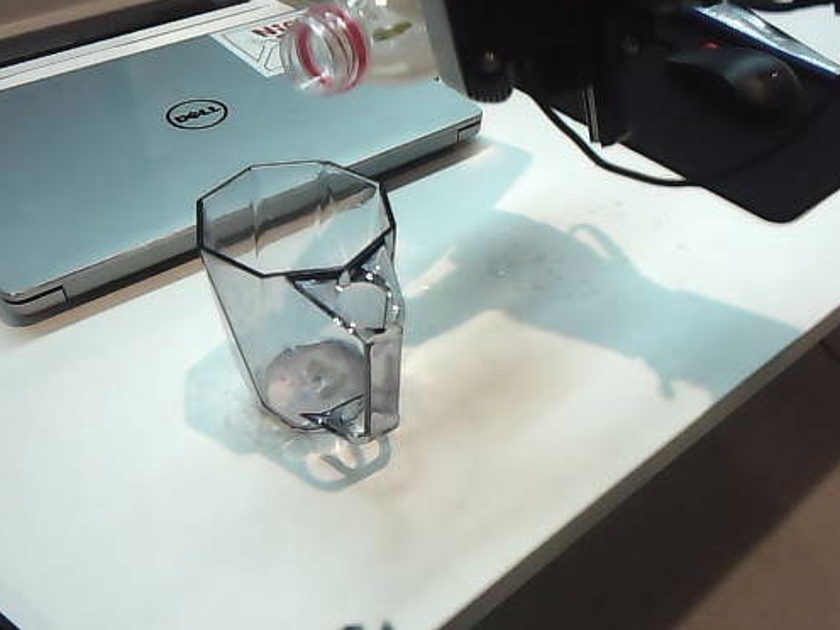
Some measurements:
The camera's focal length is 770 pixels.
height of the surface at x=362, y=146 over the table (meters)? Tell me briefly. The surface at x=362, y=146 is 0.022 metres above the table.
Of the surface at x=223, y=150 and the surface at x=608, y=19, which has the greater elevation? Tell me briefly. The one that's higher is the surface at x=608, y=19.
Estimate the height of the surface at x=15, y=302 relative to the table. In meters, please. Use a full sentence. Relative to the table, the height of the surface at x=15, y=302 is 0.016 metres.
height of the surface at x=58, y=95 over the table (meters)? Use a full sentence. Measured up from the table, the surface at x=58, y=95 is at 0.022 metres.
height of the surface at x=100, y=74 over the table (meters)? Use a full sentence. Measured up from the table, the surface at x=100, y=74 is at 0.022 metres.
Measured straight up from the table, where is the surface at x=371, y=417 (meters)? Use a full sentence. Measured up from the table, the surface at x=371, y=417 is at 0.031 metres.
